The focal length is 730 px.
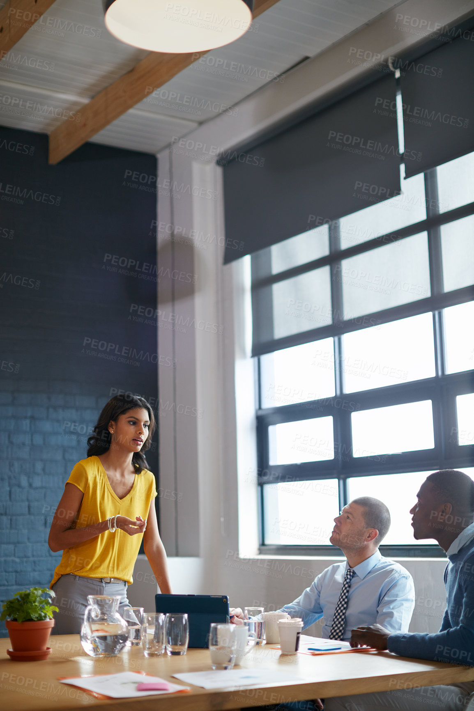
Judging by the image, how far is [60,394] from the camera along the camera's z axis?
4.93 meters

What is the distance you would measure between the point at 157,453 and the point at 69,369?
0.90 meters

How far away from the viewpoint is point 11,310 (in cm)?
482

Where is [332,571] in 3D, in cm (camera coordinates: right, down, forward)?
(42, 96, 325)

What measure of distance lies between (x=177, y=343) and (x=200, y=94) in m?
1.72

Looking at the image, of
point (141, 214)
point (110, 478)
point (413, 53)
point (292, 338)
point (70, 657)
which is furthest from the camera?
point (141, 214)

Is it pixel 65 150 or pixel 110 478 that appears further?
pixel 65 150

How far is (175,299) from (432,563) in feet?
8.93

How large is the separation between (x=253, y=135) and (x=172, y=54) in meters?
0.93

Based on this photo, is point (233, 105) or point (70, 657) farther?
point (233, 105)

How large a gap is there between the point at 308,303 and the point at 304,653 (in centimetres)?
263

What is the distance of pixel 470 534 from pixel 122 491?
1497mm

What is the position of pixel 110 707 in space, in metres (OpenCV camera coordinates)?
(-0.27, 0.76, 1.57)

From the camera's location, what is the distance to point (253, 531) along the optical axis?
4809mm

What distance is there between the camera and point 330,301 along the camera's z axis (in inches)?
172

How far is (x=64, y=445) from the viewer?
16.0 ft

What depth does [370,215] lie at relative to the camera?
4.19 meters

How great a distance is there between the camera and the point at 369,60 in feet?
13.3

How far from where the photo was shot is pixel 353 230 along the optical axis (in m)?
4.29

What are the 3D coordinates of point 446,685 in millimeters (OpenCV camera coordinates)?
(630, 994, 2203)

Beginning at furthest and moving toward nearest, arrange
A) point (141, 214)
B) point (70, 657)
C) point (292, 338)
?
point (141, 214)
point (292, 338)
point (70, 657)

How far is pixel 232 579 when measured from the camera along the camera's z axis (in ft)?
15.5

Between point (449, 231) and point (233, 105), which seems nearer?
point (449, 231)
